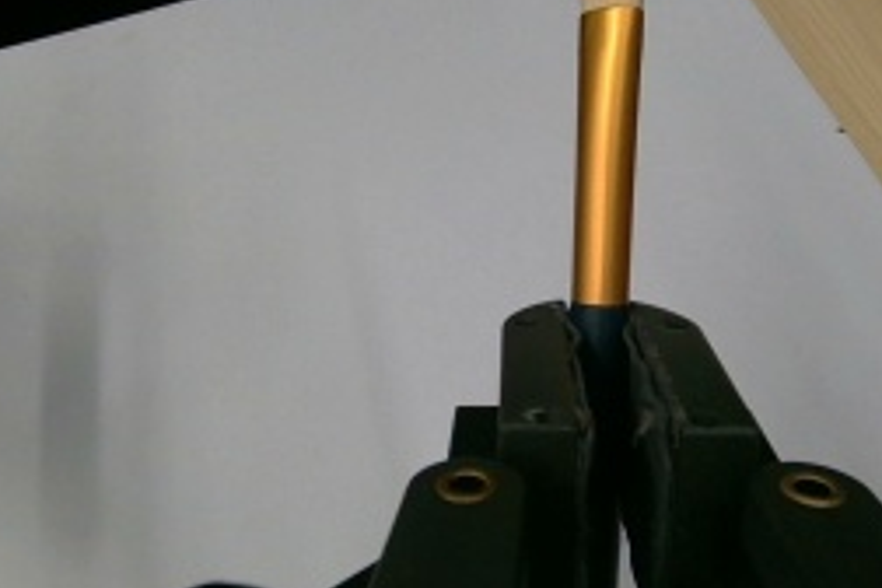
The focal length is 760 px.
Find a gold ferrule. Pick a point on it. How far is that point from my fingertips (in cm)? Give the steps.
Where the fingertips would meet: pixel (576, 366), depth ≈ 11.2 cm
Gold ferrule: pixel (614, 22), depth ≈ 8.9 cm
Forward = object depth − fingertip depth = 8.9 − 11.2 = -2.3 cm
Right of the fingertips ≈ 0.3 cm
Down from the fingertips ≈ -4.2 cm
Straight-line distance = √(forward² + right² + down²) = √((-2.3)² + 0.3² + (-4.2)²) = 4.8 cm
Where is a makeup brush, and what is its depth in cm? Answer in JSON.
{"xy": [617, 68], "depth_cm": 9.0}
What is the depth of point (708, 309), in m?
0.29
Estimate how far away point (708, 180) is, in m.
0.32
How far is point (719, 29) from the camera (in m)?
0.36
